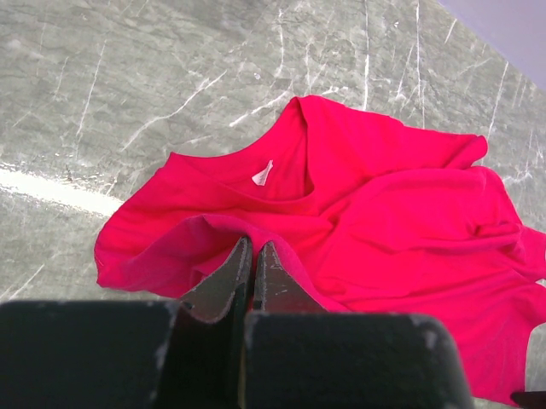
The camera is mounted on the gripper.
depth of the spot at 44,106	25.6 cm
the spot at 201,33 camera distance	32.5 cm
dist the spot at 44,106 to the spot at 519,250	61.1 cm
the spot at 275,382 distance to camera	2.9 cm
